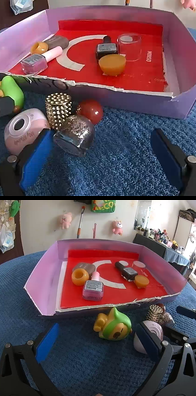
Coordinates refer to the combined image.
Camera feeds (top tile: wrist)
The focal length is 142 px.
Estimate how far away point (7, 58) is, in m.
0.234
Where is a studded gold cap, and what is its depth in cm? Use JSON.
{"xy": [58, 109], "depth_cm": 12.5}
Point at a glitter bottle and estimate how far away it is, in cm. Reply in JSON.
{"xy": [78, 135], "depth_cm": 10.7}
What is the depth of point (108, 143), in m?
0.126
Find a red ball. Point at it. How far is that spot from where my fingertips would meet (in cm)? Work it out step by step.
Where the fingertips would meet: pixel (102, 131), depth ≈ 12.9 cm
Red ball: pixel (91, 111), depth ≈ 12.9 cm
Ahead = object depth - fingertip depth = 12.9 - 12.9 = 0.0 cm
Right of the fingertips ≈ -1.0 cm
Down from the fingertips ≈ -1.9 cm
Total distance = √(ahead² + right² + down²) = √(0.0² + (-1.0)² + (-1.9)²) = 2.1 cm
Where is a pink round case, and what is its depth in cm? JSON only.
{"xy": [24, 133], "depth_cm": 10.7}
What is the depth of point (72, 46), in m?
0.272
